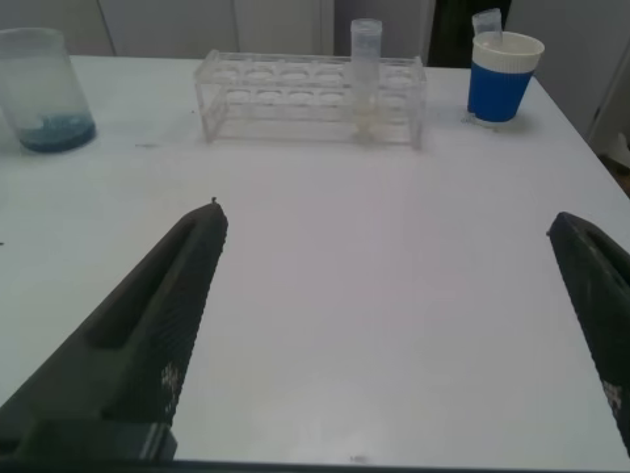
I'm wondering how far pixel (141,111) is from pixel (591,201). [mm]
519
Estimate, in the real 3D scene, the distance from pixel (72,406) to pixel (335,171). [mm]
383
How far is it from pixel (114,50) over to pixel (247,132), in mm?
1176
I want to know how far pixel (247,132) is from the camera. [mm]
493
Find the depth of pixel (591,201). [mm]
386
